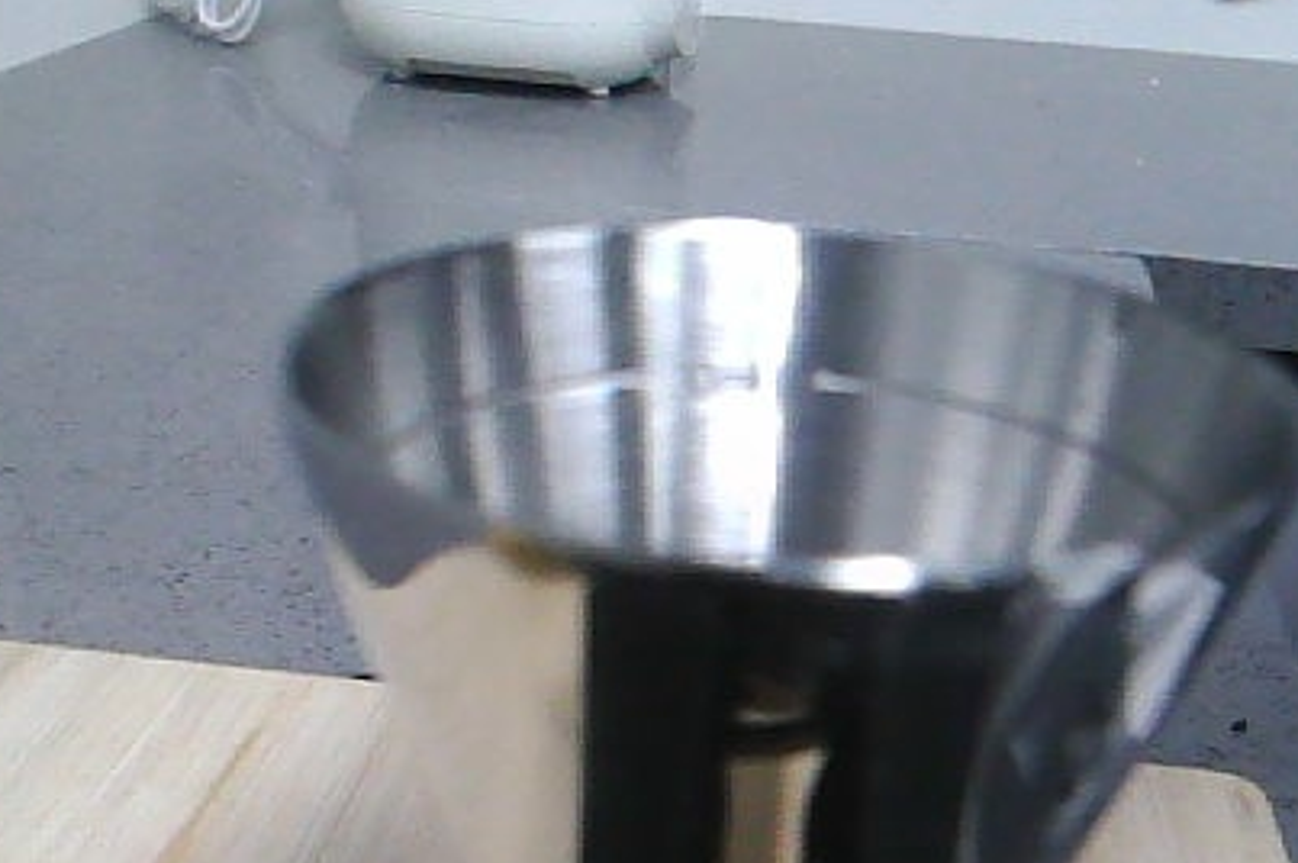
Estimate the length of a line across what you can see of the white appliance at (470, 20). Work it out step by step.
True size ≈ 20.9 cm
Edges: (346, 20), (697, 20)
Apparent size = 697 − 346 = 351 px
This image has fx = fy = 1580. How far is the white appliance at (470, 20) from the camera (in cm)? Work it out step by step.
Distance = focal length × true size / apparent size = 1580 × 20.9 / 351 = 94.1 cm
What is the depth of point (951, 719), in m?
0.066
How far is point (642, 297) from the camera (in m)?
0.127
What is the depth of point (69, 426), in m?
0.493
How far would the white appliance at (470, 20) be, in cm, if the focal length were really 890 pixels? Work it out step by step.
Distance = focal length × true size / apparent size = 890 × 20.9 / 351 = 53.0 cm
